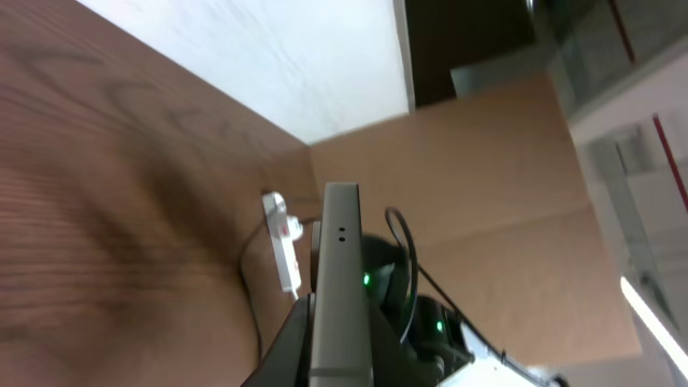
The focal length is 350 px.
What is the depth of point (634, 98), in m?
1.91
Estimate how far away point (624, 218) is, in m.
2.78
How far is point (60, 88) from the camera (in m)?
0.35
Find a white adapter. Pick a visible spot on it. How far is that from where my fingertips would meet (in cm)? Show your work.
Where the fingertips would meet: pixel (343, 317), depth: about 9.5 cm
White adapter: pixel (285, 229), depth: about 72.1 cm
Forward = object depth - fingertip depth = 72.1 - 9.5 = 62.6 cm
Right of the fingertips: about -12.5 cm
Down from the fingertips: about 3.9 cm
Straight-line distance = sqrt(forward^2 + right^2 + down^2) = sqrt(62.6^2 + (-12.5)^2 + 3.9^2) = 64.0 cm
